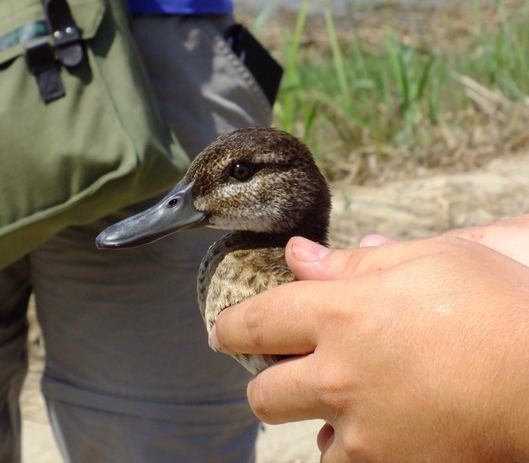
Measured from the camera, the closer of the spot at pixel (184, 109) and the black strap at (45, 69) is the black strap at (45, 69).
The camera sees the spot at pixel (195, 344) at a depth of 922 millimeters.
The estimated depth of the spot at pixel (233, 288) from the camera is 740 millimeters.
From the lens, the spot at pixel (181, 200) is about 768 millimeters away.
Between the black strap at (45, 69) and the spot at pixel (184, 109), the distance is 159 millimeters.
